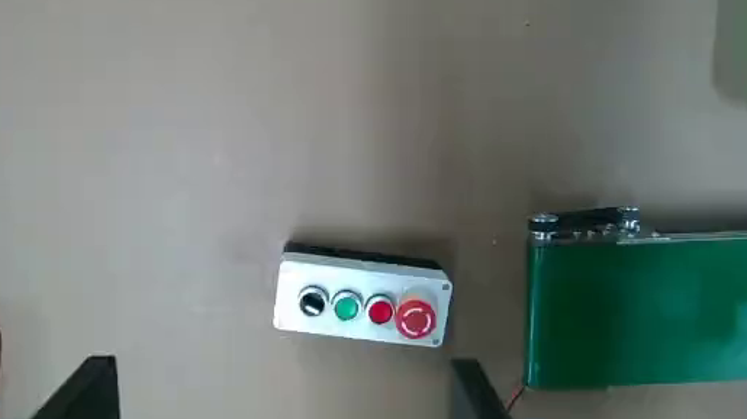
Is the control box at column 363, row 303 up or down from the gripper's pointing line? down
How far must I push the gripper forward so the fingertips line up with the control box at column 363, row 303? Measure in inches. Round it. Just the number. 15
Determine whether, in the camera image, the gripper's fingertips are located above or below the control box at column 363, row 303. below
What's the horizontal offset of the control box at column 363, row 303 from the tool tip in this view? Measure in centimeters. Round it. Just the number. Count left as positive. -5
